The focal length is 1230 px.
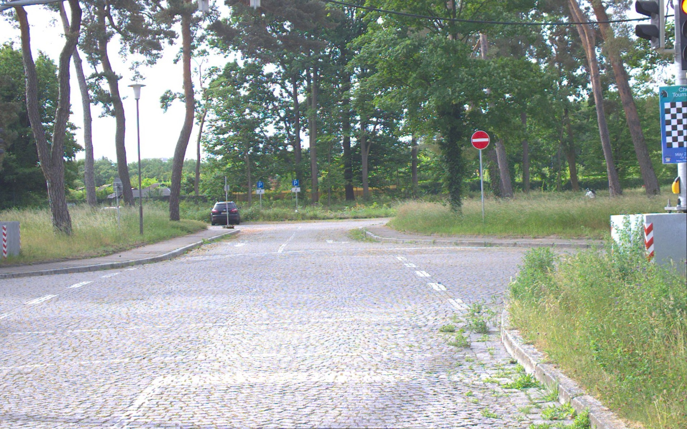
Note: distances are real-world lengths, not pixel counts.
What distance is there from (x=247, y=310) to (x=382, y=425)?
8292mm

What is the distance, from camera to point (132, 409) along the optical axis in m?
8.80

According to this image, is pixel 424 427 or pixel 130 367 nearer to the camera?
pixel 424 427

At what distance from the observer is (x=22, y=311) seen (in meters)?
17.6

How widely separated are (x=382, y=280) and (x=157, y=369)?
1017 centimetres

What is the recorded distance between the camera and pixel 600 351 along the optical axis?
9665mm

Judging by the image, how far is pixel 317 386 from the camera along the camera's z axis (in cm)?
982

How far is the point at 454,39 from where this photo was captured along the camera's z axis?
136 feet

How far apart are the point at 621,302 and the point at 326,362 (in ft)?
9.17

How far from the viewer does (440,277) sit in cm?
2156

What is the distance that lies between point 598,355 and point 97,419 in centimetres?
387

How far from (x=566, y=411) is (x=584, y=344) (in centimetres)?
135

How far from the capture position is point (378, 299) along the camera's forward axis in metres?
17.4

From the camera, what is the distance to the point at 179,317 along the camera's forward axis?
50.9 ft

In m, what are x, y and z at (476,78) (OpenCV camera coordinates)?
(4.47, -4.33, 40.65)

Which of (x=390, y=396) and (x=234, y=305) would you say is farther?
(x=234, y=305)

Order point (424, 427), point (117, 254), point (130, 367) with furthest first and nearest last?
1. point (117, 254)
2. point (130, 367)
3. point (424, 427)

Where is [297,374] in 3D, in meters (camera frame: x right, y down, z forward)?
(-0.38, 1.40, 10.49)

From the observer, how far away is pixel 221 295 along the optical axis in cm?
1896

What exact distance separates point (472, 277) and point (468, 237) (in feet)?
58.0

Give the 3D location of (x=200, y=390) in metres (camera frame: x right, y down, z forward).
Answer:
(-1.10, 1.41, 9.59)

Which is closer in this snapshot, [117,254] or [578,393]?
[578,393]

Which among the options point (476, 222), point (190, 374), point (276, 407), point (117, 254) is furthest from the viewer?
point (476, 222)
